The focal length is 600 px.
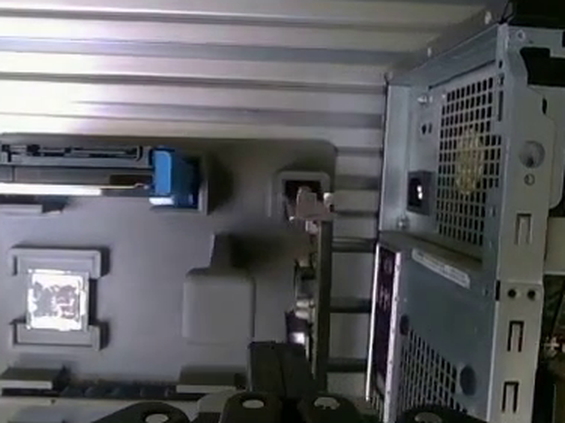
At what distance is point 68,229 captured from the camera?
36.0 centimetres

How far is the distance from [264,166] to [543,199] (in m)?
0.187

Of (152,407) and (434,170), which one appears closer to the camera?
(152,407)

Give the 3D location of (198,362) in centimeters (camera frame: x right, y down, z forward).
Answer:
(-5.3, 9.5, 37.3)

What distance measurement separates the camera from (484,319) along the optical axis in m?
0.225

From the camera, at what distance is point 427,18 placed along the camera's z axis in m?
0.378

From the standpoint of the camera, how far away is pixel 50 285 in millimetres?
351

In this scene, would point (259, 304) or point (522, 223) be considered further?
point (259, 304)

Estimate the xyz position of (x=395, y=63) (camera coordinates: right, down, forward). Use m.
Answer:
(0.070, -0.093, 0.378)

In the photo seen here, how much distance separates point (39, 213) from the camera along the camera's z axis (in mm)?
324

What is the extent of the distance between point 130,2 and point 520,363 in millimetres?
295

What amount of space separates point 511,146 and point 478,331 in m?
0.070

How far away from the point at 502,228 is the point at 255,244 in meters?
0.183

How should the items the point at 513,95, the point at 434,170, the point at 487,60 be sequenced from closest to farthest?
the point at 513,95
the point at 487,60
the point at 434,170

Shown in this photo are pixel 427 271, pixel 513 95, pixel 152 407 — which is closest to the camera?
pixel 152 407

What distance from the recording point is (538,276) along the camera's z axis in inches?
8.56

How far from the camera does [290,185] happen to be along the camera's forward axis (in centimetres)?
33.4

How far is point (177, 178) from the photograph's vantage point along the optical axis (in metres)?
0.216

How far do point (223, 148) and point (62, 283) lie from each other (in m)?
0.128

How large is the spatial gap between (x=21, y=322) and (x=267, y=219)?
0.540ft

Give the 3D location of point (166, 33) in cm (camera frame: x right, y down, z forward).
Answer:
(-7.3, -11.1, 36.5)

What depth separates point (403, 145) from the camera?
1.221 ft

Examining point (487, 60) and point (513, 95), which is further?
point (487, 60)
